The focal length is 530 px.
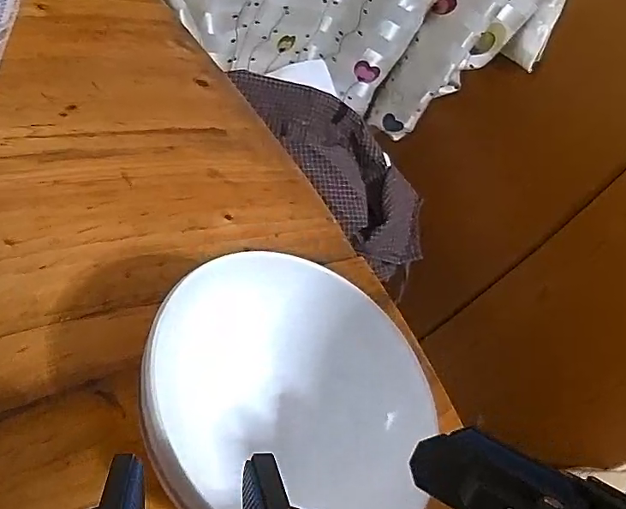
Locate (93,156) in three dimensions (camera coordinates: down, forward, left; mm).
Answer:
(-55, 261, 114)

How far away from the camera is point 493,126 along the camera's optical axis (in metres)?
0.87

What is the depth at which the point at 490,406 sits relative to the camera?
0.95 m

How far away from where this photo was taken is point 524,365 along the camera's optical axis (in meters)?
0.90

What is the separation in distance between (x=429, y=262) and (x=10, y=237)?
87.8 cm

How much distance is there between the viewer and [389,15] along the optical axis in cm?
76.2

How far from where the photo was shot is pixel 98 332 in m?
0.20

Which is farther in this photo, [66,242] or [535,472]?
[66,242]

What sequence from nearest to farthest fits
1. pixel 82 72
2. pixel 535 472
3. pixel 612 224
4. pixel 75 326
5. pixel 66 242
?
pixel 535 472 < pixel 75 326 < pixel 66 242 < pixel 82 72 < pixel 612 224

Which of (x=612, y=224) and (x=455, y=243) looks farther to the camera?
(x=455, y=243)

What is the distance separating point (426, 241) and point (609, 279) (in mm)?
360

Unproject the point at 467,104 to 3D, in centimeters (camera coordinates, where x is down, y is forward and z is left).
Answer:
(-26.8, 88.9, -28.2)

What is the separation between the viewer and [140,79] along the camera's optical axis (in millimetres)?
330

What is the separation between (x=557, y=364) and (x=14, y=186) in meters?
0.89

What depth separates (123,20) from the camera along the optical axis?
37.6cm

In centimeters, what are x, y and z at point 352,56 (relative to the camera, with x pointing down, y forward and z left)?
(-32.4, 82.8, -7.7)

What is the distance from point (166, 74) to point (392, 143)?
0.70m

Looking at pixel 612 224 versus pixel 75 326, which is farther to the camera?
pixel 612 224

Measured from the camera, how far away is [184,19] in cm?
48.2

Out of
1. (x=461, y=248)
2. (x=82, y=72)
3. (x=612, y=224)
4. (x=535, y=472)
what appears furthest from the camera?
(x=461, y=248)

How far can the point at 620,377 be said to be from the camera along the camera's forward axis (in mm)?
774

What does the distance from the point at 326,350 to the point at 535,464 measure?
89 mm

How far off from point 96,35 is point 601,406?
0.91 meters
